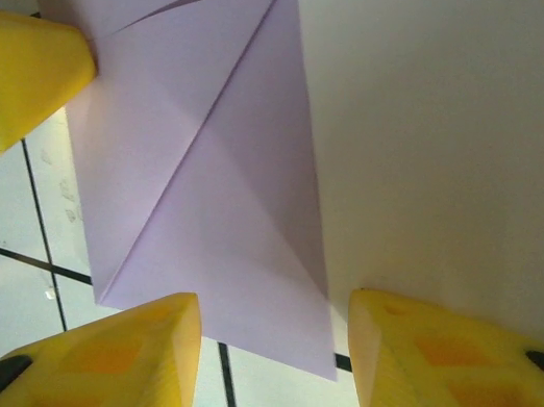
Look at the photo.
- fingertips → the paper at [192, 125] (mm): 52
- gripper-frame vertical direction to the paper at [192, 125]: up
